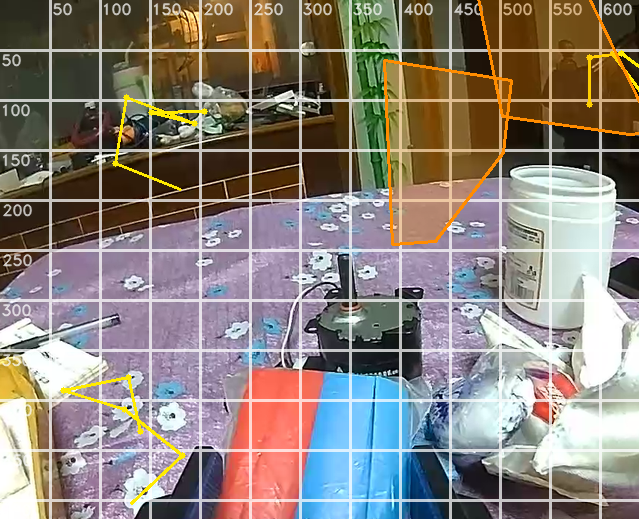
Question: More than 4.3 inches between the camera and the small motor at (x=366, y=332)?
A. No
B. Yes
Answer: B. Yes

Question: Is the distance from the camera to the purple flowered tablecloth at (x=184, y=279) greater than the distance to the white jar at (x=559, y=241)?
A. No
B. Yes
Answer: B. Yes

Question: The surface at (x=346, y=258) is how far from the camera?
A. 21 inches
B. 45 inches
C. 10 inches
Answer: C. 10 inches

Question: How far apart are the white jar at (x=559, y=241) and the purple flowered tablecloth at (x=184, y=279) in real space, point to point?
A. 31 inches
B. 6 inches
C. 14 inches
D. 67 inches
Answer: C. 14 inches

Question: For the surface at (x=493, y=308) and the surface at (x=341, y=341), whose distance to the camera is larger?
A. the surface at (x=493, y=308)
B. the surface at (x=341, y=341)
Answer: A. the surface at (x=493, y=308)

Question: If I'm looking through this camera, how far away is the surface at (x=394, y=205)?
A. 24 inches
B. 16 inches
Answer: A. 24 inches

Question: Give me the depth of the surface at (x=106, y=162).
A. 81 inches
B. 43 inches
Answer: B. 43 inches

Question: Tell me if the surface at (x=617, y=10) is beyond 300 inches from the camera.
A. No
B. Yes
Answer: A. No

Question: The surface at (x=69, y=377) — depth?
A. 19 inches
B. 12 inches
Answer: B. 12 inches

